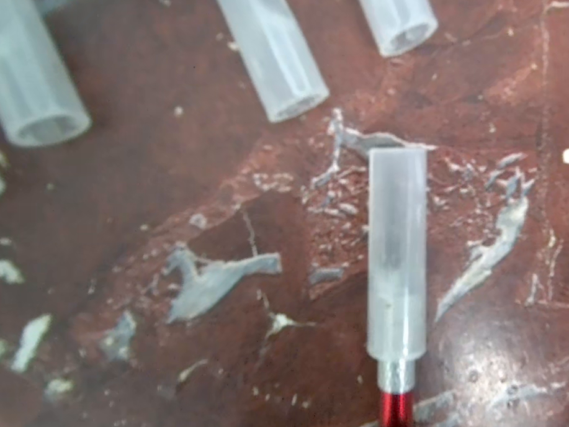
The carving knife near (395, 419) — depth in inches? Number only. 3.3
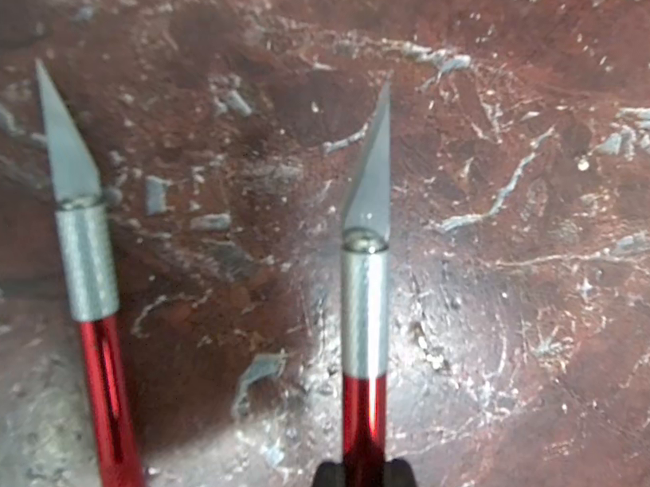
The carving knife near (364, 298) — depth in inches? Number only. 3.4
